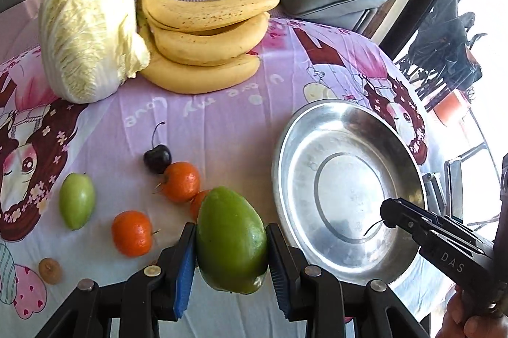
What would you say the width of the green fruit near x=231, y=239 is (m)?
It measures about 0.032m.

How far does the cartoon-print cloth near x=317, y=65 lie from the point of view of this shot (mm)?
It's about 321mm away.

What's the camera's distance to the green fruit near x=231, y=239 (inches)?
Estimated at 3.6in.

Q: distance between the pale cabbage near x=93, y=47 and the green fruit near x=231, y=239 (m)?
Around 0.194m.

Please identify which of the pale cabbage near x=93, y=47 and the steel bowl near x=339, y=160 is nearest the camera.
The pale cabbage is nearer.

